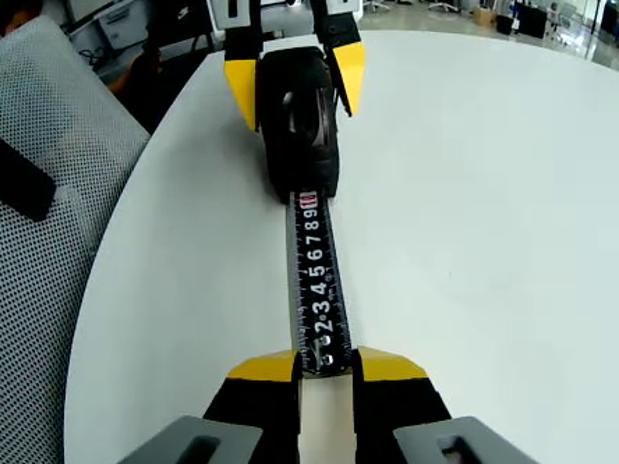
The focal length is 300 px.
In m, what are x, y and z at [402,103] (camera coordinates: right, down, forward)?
(0.092, -0.127, 0.265)

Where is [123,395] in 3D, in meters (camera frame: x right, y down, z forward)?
(-0.105, 0.093, 0.124)

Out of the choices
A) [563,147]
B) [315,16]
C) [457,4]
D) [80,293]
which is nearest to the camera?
[315,16]

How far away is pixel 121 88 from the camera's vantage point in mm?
585

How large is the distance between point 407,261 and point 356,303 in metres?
0.04

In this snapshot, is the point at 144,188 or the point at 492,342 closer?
the point at 492,342

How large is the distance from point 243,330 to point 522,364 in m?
0.15

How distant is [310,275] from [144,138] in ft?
0.86

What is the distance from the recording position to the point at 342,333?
0.13 meters

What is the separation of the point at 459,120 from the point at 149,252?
286 millimetres

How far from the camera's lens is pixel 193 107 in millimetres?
310

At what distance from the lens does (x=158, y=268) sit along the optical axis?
6.87 inches

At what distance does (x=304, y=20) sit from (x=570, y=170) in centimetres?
93.8

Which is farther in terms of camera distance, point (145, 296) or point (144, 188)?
point (144, 188)

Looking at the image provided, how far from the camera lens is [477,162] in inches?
8.03

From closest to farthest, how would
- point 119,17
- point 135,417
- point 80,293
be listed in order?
point 135,417, point 80,293, point 119,17

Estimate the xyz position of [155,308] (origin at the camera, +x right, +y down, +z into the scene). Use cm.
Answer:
(-9.2, 4.7, 15.7)

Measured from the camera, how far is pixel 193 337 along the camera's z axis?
14.5cm

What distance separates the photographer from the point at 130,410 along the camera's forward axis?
11.8 cm

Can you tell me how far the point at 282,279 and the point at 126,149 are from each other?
0.23 m

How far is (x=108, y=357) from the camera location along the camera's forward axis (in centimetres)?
13.7

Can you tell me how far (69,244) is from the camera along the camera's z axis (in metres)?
0.18

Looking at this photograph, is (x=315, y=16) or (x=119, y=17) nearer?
(x=315, y=16)
